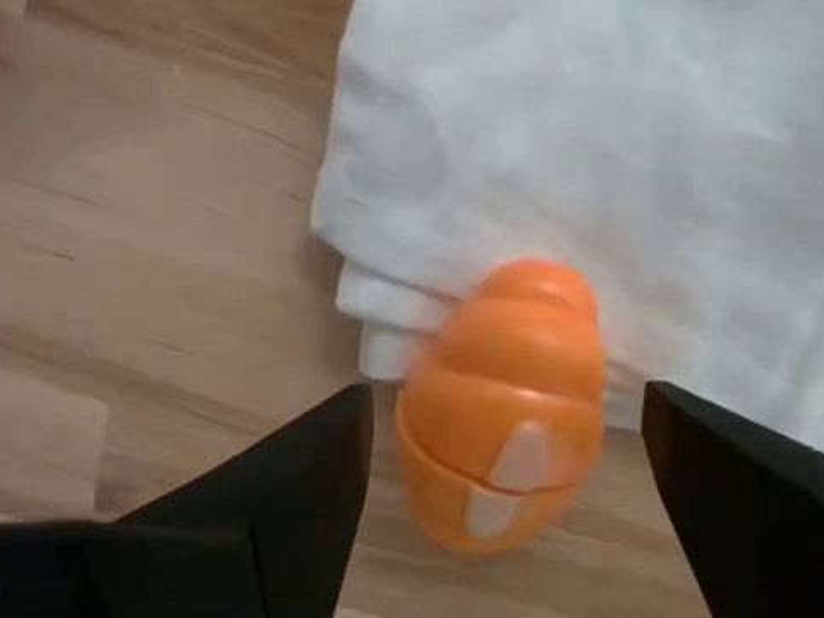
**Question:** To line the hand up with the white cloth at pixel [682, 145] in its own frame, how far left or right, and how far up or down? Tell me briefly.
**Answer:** Go 1.4 inches to the right and 1.9 inches up.

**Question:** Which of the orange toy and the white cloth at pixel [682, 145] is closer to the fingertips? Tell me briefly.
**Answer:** The orange toy is nearest.

